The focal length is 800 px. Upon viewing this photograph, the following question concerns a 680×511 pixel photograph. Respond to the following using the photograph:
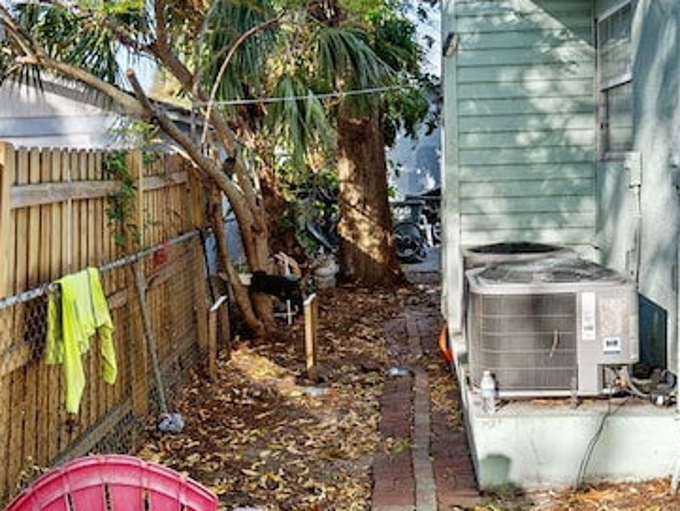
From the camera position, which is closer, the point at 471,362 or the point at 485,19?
the point at 471,362

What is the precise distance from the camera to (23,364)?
158 inches

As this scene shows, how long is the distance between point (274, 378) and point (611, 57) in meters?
4.17

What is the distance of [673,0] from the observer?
5028 millimetres

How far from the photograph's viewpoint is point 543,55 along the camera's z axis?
717 centimetres

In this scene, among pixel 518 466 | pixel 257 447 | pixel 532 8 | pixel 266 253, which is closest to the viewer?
pixel 518 466

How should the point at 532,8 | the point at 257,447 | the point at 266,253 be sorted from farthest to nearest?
1. the point at 266,253
2. the point at 532,8
3. the point at 257,447

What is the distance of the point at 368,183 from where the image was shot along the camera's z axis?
12.5m

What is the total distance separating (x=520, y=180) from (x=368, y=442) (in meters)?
2.87

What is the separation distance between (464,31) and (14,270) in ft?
16.1

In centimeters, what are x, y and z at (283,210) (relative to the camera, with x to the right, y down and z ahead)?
(-85, -68, 1190)

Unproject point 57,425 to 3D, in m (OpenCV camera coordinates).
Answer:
(-1.59, 0.95, 4.50)

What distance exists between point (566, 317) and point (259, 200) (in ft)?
14.2

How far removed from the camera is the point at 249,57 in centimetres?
956

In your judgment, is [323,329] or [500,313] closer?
[500,313]

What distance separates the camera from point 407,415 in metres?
6.46

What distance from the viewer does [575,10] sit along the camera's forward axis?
7117 mm

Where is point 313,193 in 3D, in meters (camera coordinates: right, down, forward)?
(-0.46, -1.07, 13.66)

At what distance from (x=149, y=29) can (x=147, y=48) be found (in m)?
0.29

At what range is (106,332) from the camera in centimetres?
476

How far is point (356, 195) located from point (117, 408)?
24.5 feet

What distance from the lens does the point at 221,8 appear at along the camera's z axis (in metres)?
9.39

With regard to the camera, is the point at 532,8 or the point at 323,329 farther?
the point at 323,329
